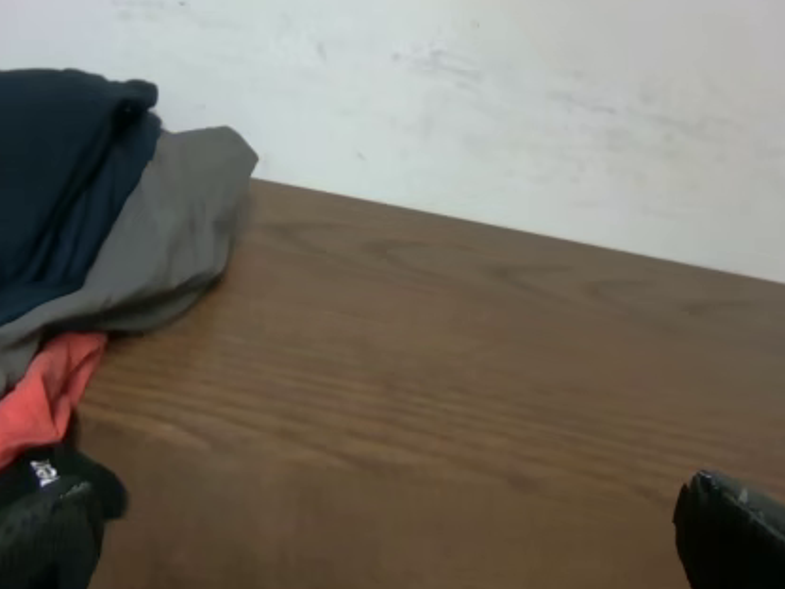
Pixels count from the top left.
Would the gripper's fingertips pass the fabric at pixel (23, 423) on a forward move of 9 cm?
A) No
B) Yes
A
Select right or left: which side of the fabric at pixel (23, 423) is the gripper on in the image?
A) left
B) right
B
